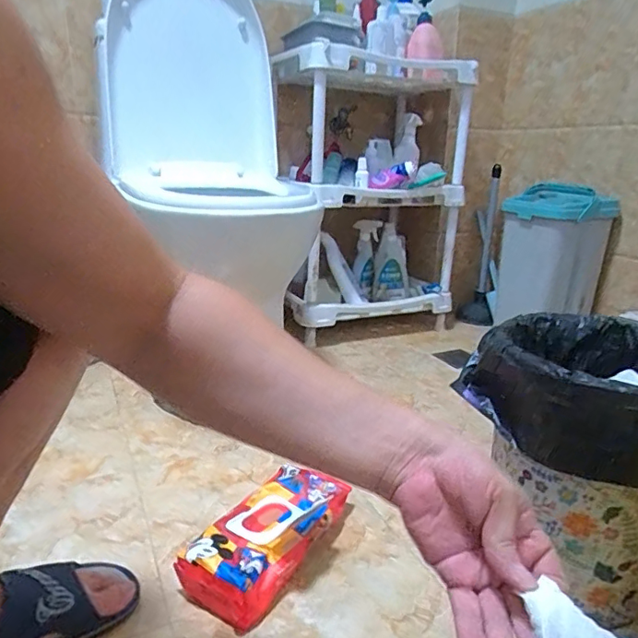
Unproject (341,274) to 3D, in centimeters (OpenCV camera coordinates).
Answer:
(6.0, -11.9, 136.9)

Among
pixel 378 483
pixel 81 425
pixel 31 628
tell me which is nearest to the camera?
pixel 378 483

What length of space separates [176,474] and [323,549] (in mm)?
268

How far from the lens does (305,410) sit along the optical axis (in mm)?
365

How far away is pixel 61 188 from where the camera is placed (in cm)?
29.3

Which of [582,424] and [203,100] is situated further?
[203,100]

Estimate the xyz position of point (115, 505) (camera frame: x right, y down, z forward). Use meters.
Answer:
(-0.284, 0.260, 0.720)

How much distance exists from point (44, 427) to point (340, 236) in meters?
1.127

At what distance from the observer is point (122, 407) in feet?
3.229

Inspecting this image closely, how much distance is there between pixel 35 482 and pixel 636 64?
1.476 m

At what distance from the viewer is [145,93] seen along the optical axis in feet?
3.682

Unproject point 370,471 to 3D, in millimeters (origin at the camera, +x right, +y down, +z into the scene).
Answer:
(35, 105, 354)

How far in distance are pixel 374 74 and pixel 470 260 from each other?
62.4 cm

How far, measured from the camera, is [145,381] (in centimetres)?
38.4

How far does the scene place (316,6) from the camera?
117.0 centimetres

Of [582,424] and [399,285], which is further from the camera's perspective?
[399,285]

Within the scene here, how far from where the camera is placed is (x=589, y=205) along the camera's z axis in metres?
1.191

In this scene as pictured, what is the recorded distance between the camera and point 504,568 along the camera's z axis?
0.311m

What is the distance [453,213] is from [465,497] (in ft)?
3.853

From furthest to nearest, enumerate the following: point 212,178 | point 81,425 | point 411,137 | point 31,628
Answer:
point 411,137 → point 212,178 → point 81,425 → point 31,628

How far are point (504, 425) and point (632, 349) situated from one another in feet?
0.665

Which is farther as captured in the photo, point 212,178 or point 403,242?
point 403,242

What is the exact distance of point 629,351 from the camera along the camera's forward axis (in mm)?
624
